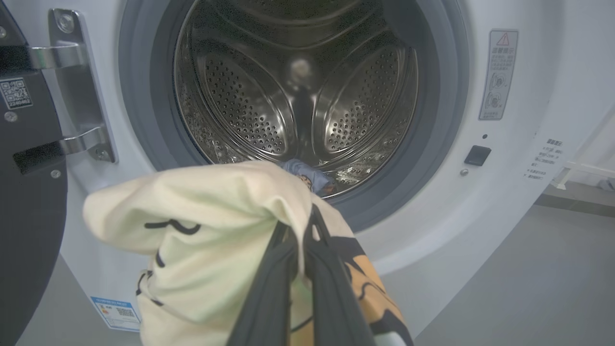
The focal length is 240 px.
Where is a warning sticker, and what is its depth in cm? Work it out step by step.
Position in the image: (499, 72)
Edges: (492, 119), (505, 29)
Apparent span = √((505 - 492)² + (119 - 29)²) = 91 px
Actual span ≈ 8.3 cm
Distance = focal length × actual span / apparent span = 240 × 8.3 / 91 = 21.9 cm
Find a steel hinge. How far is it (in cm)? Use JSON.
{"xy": [72, 86], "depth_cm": 19.9}
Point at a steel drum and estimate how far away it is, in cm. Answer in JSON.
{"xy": [298, 86], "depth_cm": 48.8}
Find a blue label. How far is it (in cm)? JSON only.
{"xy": [116, 308], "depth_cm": 37.2}
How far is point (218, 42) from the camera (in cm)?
43.6
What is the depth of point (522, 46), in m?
0.195
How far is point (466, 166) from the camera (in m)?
0.261
